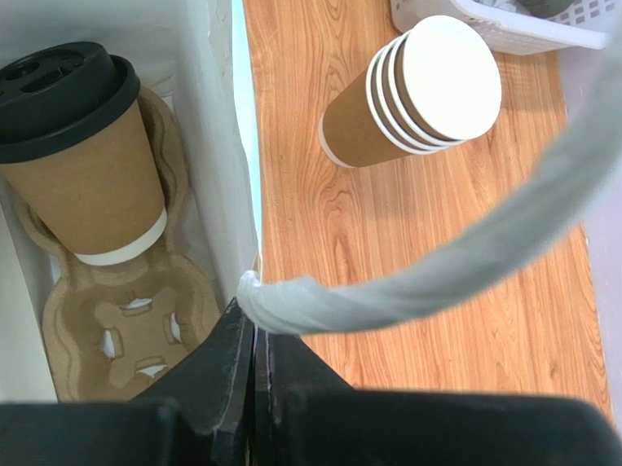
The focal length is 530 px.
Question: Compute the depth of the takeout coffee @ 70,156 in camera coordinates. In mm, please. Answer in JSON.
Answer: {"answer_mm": 226}

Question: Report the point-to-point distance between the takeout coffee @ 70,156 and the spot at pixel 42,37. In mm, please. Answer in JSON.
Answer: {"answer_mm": 72}

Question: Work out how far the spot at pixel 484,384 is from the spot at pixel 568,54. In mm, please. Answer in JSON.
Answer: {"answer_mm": 406}

